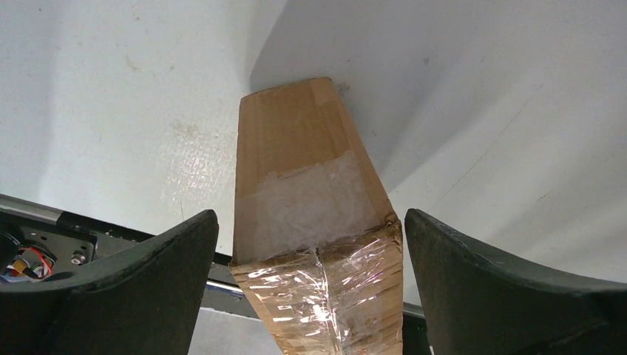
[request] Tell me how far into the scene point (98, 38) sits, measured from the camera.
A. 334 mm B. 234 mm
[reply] B.
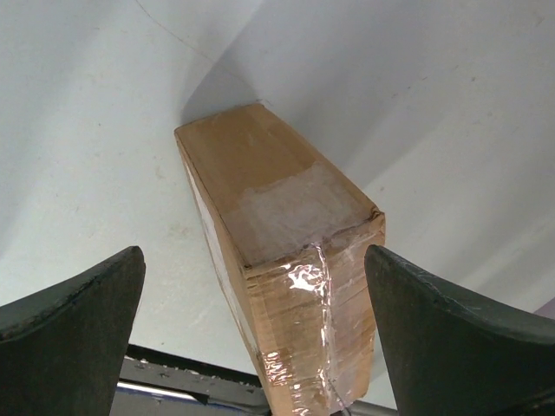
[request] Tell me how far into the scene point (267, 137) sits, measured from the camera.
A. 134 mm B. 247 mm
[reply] B.
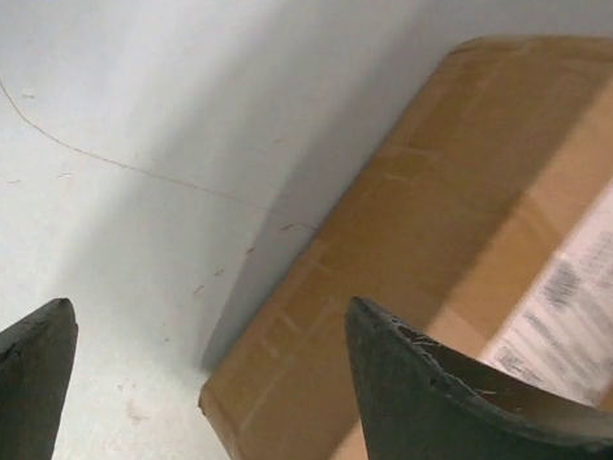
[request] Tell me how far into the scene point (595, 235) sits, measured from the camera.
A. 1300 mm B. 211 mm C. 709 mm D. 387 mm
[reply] B.
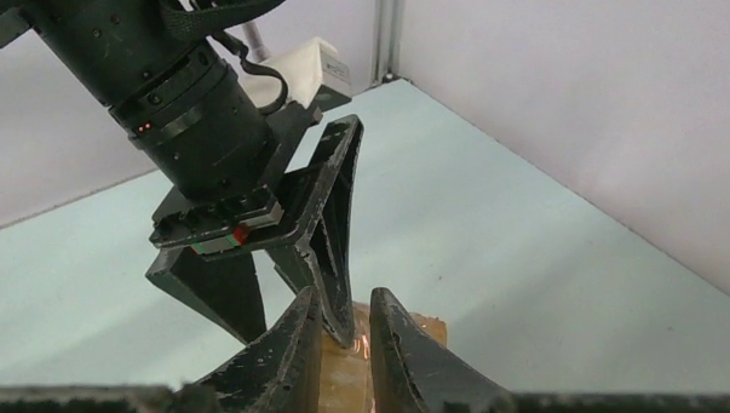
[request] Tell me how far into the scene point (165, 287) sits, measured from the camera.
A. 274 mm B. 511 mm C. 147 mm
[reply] A.
